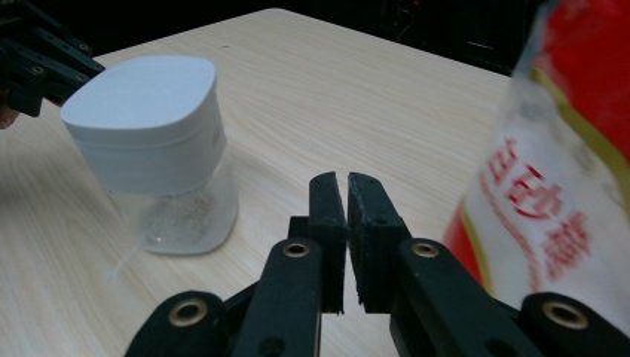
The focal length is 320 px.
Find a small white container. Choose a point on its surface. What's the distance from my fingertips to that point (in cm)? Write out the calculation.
Where the fingertips would meet: pixel (339, 197), depth ≈ 11.2 cm
Small white container: pixel (140, 115), depth ≈ 17.2 cm
Forward = object depth − fingertip depth = 17.2 − 11.2 = 6.0 cm
Right of the fingertips ≈ -10.2 cm
Down from the fingertips ≈ -4.0 cm
Distance = √(forward² + right² + down²) = √(6.0² + (-10.2)² + (-4.0)²) = 12.5 cm
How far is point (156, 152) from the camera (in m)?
0.18
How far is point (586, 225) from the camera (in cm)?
11.4
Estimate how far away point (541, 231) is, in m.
0.13
